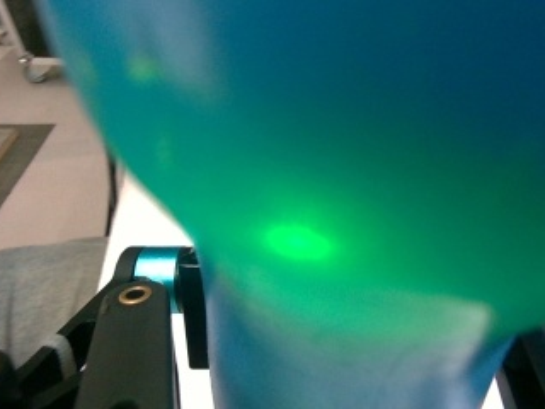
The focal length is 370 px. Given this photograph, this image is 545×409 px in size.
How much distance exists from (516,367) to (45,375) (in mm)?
85

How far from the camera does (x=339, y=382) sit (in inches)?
2.52

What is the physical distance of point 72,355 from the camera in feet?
0.237

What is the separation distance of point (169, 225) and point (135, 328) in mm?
226

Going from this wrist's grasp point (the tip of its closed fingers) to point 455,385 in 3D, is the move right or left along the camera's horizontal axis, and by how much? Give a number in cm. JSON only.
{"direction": "right", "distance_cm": 2.2}

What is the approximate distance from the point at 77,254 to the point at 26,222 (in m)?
1.049

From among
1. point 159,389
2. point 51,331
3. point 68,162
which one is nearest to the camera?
point 159,389

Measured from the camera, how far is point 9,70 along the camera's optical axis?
82.25 inches

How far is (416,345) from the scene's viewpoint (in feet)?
0.199

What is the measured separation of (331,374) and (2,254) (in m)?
0.431

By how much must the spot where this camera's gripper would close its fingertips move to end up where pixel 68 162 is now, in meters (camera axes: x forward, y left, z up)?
(1.386, 0.828, 0.174)

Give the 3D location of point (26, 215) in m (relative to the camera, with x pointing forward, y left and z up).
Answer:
(1.275, 0.840, -0.038)

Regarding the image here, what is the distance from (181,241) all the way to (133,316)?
0.209m

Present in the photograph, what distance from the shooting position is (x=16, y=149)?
155.0 centimetres

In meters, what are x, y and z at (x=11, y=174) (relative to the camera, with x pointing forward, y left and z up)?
(1.428, 1.000, 0.114)

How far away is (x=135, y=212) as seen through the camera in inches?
11.44

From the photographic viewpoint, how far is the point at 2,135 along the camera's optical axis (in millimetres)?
1615

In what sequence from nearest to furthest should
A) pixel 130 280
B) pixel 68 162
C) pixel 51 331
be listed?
pixel 130 280, pixel 51 331, pixel 68 162

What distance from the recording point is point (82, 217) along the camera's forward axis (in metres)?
1.272

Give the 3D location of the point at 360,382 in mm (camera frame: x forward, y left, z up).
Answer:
(63, -15, -31)

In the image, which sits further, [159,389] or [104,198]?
[104,198]

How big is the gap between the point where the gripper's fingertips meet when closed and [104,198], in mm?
1380

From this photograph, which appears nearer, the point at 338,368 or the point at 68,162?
the point at 338,368

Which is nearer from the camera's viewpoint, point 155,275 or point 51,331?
point 155,275

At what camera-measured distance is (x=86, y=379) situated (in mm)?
53

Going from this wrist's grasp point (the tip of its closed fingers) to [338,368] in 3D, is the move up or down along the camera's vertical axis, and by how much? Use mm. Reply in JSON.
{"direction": "down", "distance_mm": 22}
